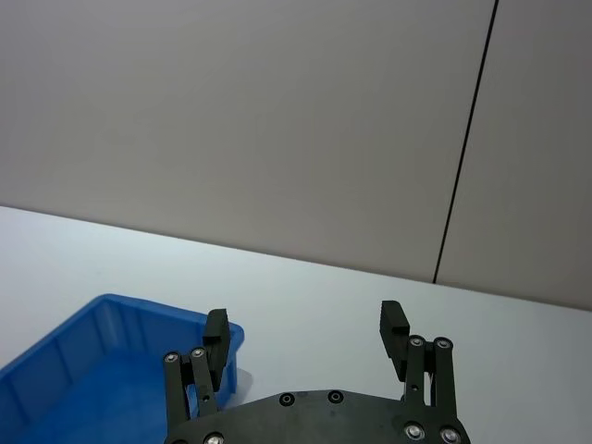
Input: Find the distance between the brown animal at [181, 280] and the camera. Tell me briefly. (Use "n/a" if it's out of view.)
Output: n/a
Input: depth from camera for the box at [92, 370]
Tell me briefly. (Use "n/a" if it's out of view.)
Output: That's 393 mm.
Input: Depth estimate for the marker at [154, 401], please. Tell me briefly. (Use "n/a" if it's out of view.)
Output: n/a
